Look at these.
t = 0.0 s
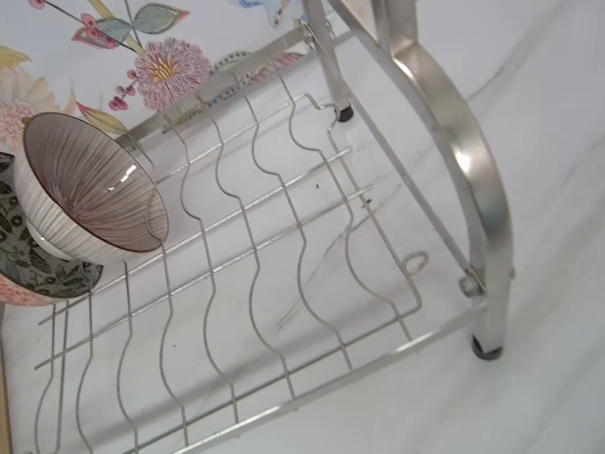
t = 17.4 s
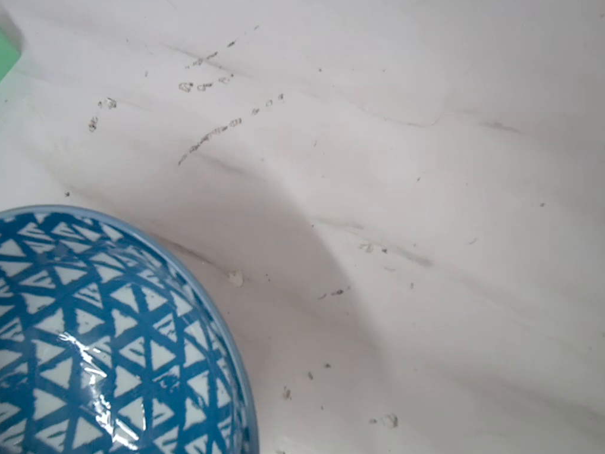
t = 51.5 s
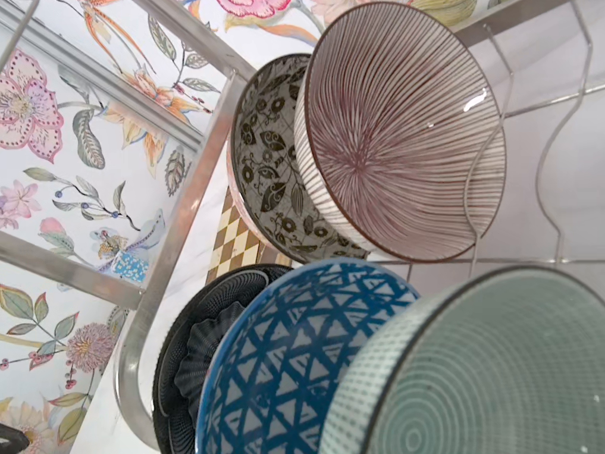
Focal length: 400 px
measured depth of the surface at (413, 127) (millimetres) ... 235
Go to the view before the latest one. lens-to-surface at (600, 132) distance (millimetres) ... 148
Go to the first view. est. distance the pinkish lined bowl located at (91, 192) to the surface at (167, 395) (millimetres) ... 164
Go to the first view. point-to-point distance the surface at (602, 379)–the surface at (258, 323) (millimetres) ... 207
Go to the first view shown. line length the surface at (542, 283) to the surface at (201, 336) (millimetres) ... 236
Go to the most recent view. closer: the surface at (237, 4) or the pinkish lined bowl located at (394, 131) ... pinkish lined bowl located at (394, 131)
